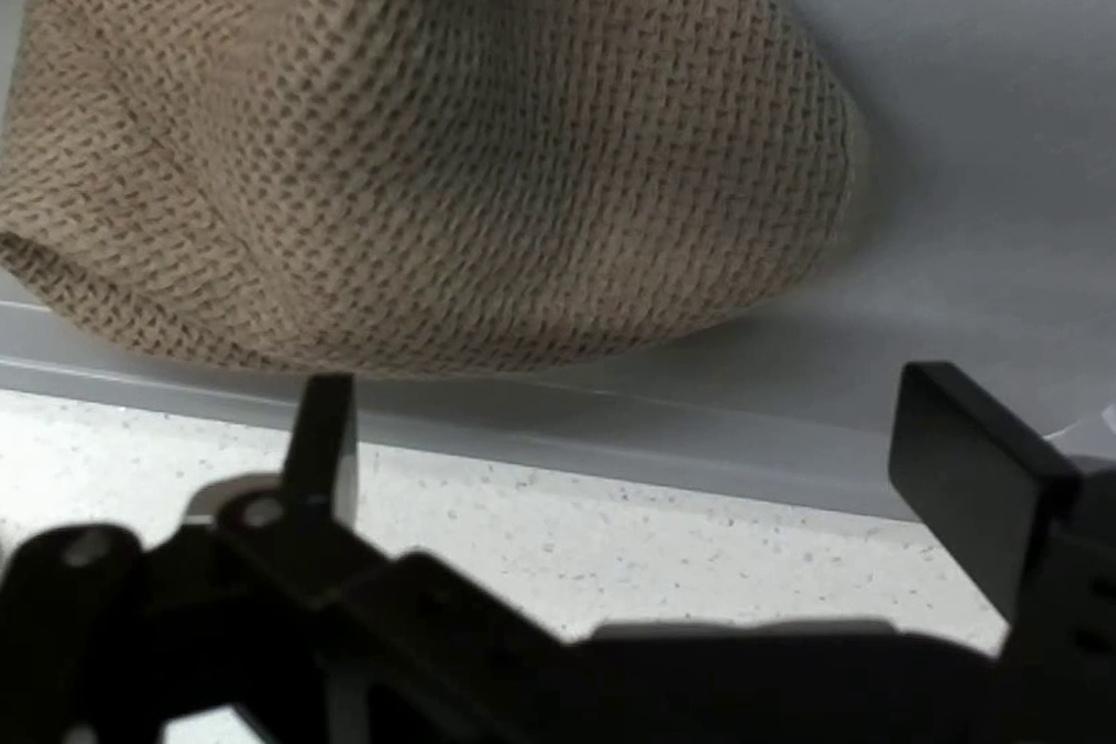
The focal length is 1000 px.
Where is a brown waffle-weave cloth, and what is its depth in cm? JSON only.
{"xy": [437, 132], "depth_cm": 18.9}
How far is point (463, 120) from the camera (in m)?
0.192
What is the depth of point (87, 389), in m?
0.292
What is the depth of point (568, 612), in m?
0.354
